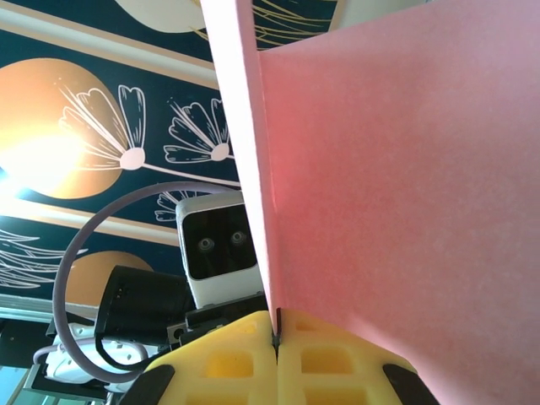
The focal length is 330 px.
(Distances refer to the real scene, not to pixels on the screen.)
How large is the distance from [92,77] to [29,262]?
0.406 metres

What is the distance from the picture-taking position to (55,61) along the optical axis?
1.741 ft

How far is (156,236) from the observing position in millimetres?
692

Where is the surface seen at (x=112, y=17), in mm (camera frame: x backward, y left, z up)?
(-522, 248, 299)

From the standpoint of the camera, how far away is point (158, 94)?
0.584 meters

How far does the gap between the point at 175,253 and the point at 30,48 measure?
433 millimetres

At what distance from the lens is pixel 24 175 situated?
599mm

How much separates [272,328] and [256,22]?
0.592 m

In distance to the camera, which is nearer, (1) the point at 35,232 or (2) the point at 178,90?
(2) the point at 178,90

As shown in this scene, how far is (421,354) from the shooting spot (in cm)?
14.9

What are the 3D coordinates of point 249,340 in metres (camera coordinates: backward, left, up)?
(-0.073, 0.004, -0.029)

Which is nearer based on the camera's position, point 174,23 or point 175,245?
point 174,23

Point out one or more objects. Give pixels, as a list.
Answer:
- paper [396, 186]

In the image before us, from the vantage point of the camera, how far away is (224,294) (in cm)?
20.9

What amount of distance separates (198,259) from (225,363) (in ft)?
0.425

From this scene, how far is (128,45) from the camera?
54.3 centimetres

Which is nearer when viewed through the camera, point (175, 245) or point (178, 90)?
point (178, 90)

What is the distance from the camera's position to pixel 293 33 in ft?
1.888
